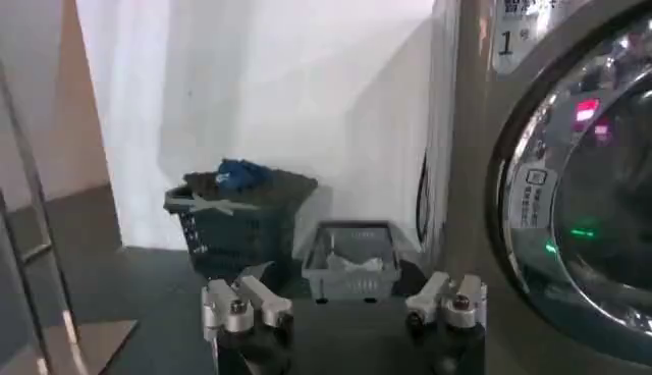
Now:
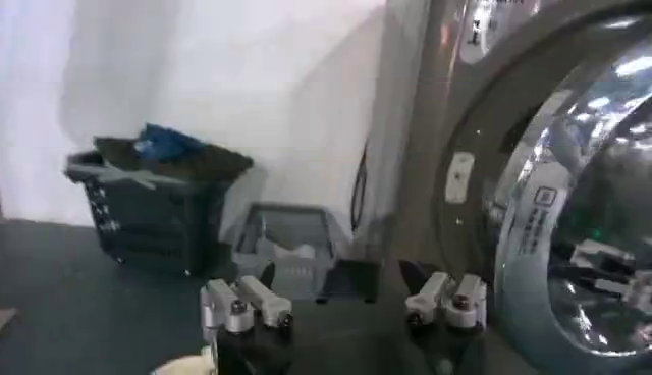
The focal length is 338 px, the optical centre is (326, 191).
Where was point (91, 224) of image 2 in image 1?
[185, 248]
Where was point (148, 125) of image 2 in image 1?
[225, 160]
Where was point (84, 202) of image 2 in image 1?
[179, 230]
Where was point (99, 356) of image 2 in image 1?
[197, 361]
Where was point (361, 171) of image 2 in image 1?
[422, 185]
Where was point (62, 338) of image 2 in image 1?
[169, 346]
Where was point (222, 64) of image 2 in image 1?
[284, 97]
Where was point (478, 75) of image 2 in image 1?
[515, 84]
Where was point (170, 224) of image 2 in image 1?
[248, 245]
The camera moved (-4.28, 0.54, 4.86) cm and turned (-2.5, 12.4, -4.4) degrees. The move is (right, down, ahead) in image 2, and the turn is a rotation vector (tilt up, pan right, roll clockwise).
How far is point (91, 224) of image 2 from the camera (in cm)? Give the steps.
In image 1: (185, 248)
Lens distortion: small
Corrected for the turn = (185, 248) rotated by (2.5, -12.4, 4.4) degrees = (86, 224)
Shift in x = 86 − 91 = -5 px, too small to triangulate
Depth ≈ 142.7 cm
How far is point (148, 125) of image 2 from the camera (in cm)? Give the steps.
In image 1: (225, 160)
Lens distortion: small
Corrected for the turn = (225, 160) rotated by (2.5, -12.4, 4.4) degrees = (141, 130)
Shift in x = 141 − 148 = -7 px, too small to triangulate
Depth ≈ 102.2 cm
